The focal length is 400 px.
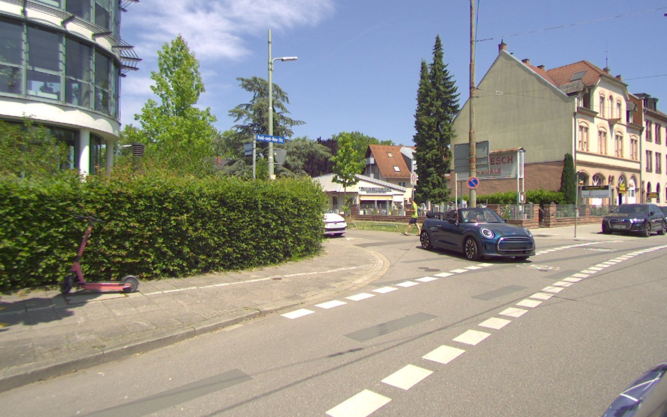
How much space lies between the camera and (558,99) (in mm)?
35711

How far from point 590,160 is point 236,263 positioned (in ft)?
121

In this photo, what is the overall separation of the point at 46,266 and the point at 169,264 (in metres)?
1.96

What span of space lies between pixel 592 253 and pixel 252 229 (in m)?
10.4

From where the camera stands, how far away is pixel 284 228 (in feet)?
31.5

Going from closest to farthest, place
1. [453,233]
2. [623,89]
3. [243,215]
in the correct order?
1. [243,215]
2. [453,233]
3. [623,89]

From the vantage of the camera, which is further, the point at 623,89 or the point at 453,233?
the point at 623,89

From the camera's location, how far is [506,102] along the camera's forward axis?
129ft

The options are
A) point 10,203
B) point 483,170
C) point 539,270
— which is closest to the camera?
point 10,203

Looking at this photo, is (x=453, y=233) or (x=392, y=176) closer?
(x=453, y=233)

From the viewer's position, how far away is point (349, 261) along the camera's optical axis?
32.7 feet

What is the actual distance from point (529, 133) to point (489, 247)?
3174 cm

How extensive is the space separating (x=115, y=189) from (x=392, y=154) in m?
65.7

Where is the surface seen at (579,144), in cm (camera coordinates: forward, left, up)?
(3507, -2093, 532)

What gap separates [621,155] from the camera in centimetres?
4032

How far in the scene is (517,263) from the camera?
395 inches

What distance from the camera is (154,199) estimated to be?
730 centimetres

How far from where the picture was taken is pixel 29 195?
6.11 metres

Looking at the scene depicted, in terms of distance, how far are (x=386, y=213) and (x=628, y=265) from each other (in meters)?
22.7

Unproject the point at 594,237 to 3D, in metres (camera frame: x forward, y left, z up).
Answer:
(18.87, -11.85, -1.25)

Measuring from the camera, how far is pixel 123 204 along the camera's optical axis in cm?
695

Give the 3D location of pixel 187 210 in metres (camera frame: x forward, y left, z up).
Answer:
(7.68, 2.87, -0.04)

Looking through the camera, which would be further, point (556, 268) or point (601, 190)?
point (601, 190)
